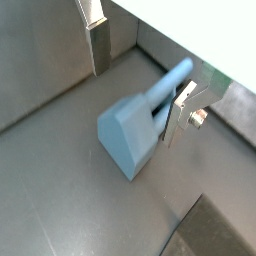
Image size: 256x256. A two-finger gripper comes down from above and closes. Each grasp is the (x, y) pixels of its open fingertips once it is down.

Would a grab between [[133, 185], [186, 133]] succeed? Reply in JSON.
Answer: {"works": false, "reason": "misses"}

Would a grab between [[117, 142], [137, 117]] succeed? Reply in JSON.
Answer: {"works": false, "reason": "too_narrow"}

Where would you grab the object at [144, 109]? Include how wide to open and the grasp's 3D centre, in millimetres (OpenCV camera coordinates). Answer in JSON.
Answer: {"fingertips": [[99, 155], [151, 107]], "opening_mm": 84, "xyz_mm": [4, 1, 186]}

